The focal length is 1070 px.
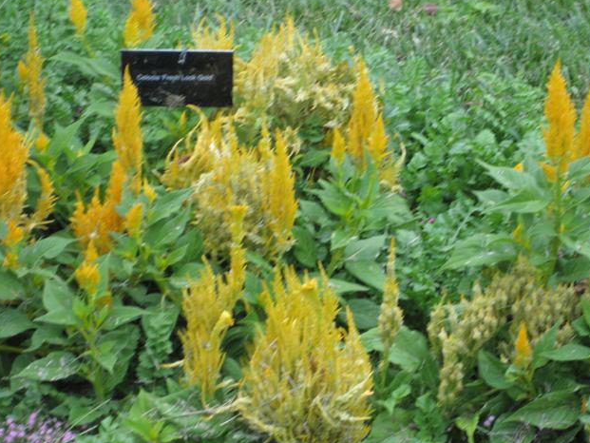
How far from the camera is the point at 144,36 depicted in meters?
4.12

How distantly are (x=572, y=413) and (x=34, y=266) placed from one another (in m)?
1.61

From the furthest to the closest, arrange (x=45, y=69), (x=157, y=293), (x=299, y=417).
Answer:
(x=45, y=69)
(x=157, y=293)
(x=299, y=417)

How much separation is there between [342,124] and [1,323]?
1493mm

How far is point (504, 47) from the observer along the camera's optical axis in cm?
496

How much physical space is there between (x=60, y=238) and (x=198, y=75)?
2.83 ft

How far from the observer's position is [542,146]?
3.79m

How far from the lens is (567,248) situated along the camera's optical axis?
3179 mm

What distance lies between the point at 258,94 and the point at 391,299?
119cm

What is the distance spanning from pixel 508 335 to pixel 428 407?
0.33 metres

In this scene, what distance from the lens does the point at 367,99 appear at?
356 cm

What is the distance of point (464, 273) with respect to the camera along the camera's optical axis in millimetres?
3496

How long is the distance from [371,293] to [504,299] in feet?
1.84

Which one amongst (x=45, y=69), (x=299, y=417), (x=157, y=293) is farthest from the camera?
(x=45, y=69)

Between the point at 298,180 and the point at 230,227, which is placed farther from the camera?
the point at 298,180

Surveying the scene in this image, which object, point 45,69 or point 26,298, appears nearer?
point 26,298

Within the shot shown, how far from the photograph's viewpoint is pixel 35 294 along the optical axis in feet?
10.4

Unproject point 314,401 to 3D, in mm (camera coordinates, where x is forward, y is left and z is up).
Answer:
(2806, -52, -471)

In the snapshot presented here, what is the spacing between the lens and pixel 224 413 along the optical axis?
118 inches

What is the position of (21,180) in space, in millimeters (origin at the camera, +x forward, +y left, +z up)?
(3137, 803, 121)

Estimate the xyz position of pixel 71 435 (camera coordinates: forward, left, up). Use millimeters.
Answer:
(2969, 618, -593)

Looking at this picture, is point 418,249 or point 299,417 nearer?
point 299,417
